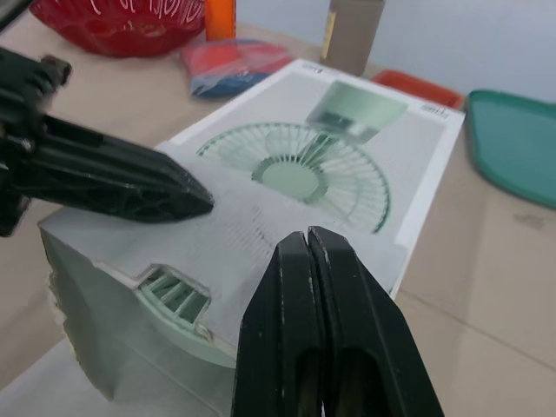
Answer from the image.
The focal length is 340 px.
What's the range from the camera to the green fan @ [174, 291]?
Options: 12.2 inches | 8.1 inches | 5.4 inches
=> 5.4 inches
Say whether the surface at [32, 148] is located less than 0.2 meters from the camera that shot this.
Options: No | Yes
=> Yes
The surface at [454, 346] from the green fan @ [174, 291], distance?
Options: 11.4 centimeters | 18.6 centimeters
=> 18.6 centimeters
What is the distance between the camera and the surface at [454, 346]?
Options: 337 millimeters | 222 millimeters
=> 222 millimeters
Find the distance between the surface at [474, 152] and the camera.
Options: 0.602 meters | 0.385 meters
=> 0.385 meters
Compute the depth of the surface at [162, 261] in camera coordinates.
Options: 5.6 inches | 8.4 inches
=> 5.6 inches
